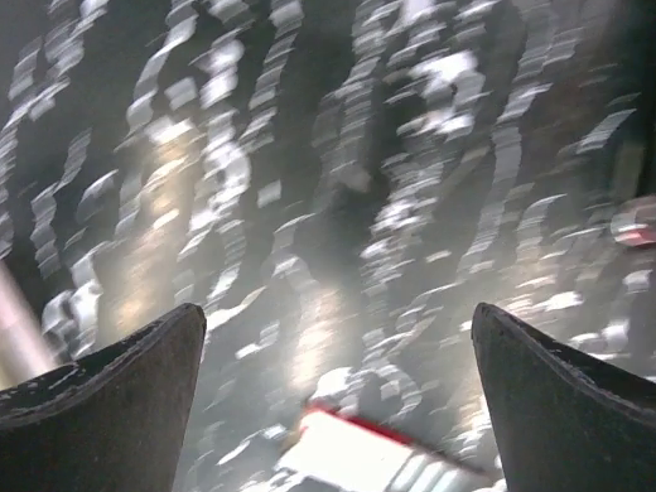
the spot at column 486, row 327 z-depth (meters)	0.135
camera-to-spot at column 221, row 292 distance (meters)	0.288
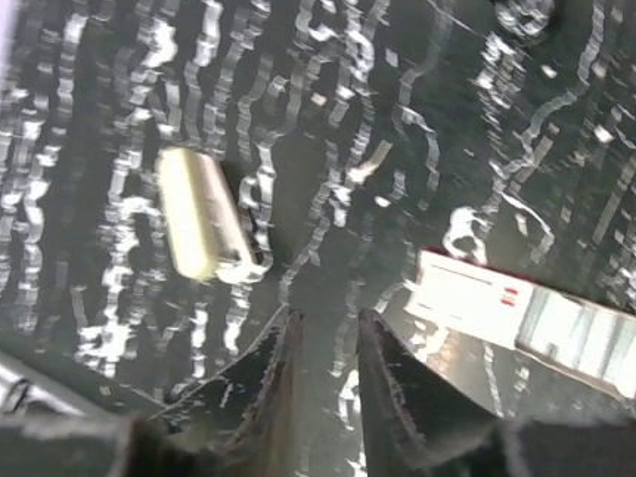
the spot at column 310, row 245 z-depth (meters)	0.407
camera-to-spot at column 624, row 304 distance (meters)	0.300
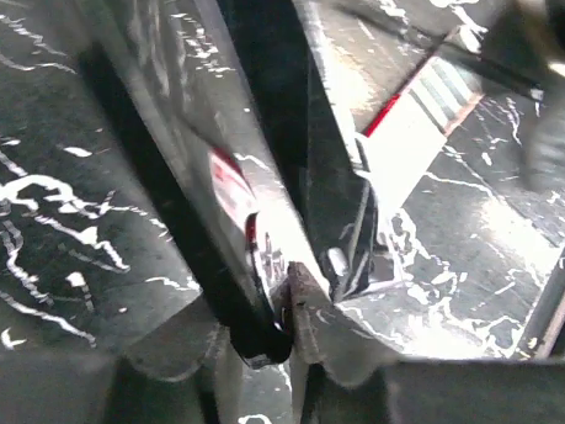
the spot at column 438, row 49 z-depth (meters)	0.291
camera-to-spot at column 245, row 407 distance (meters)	0.252
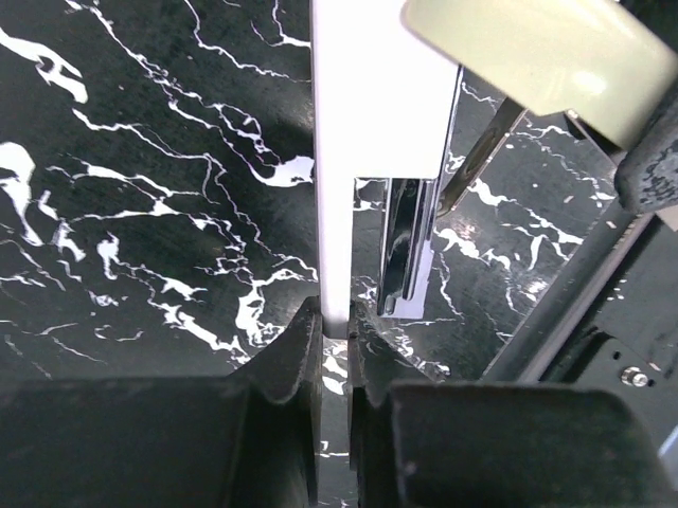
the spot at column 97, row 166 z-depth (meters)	0.201
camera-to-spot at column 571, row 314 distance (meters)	0.283
